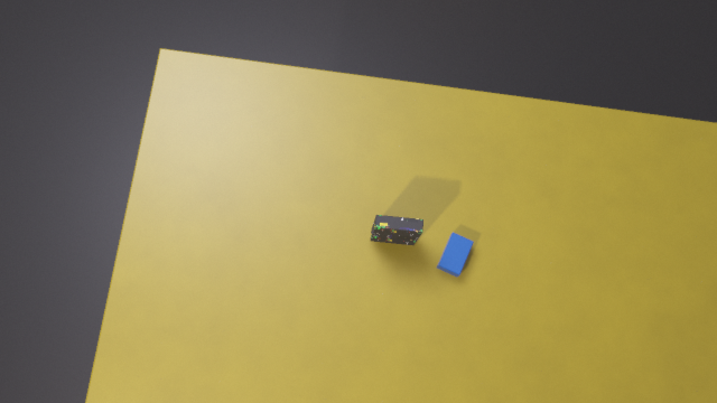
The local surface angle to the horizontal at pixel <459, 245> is 0 degrees.
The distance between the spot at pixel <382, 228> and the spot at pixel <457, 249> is 11 centimetres.
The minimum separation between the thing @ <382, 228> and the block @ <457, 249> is 4 centimetres.
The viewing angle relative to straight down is 15 degrees.
